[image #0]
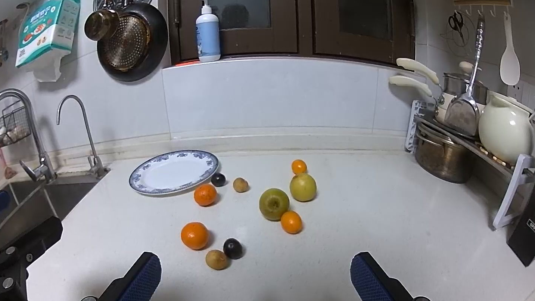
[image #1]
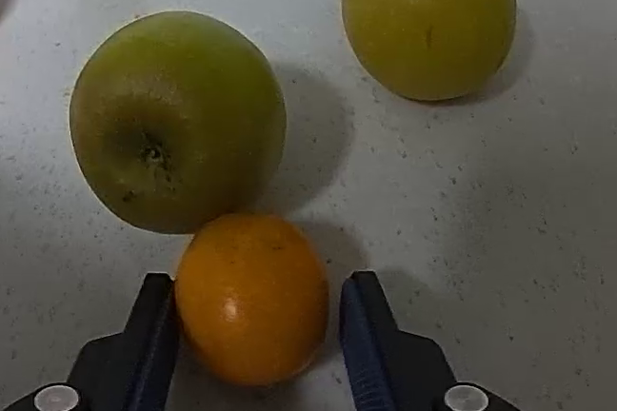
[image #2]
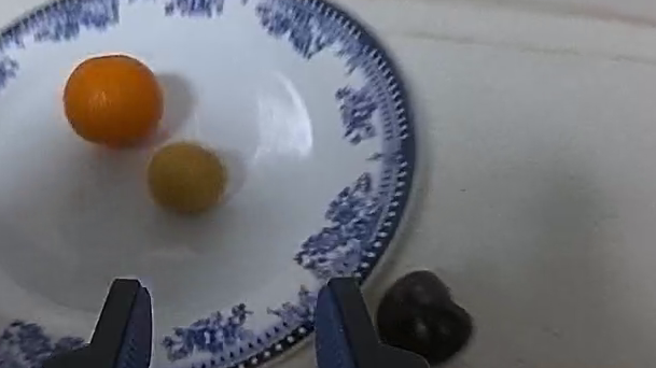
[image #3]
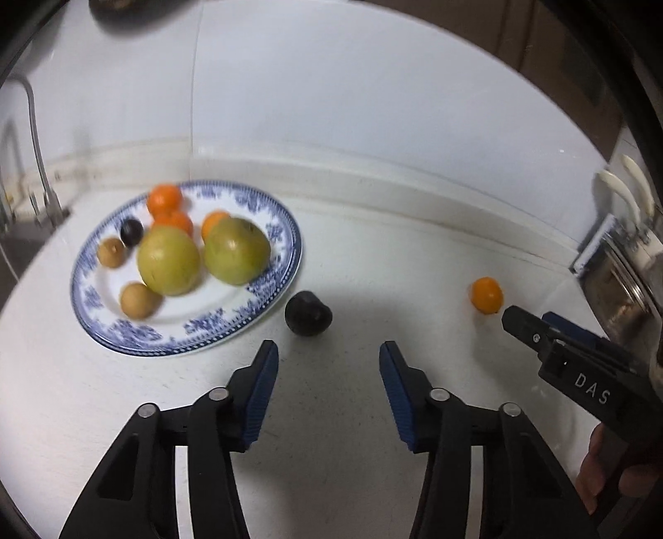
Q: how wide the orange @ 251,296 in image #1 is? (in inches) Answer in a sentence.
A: The orange @ 251,296 in image #1 has a width of 1.2 inches.
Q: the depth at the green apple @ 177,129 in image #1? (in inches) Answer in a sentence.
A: The z-distance from the camera to the green apple @ 177,129 in image #1 is 4.5 inches.
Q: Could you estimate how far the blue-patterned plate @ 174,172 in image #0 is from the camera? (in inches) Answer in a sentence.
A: The distance between the camera and the blue-patterned plate @ 174,172 in image #0 comes out to 20.9 inches.
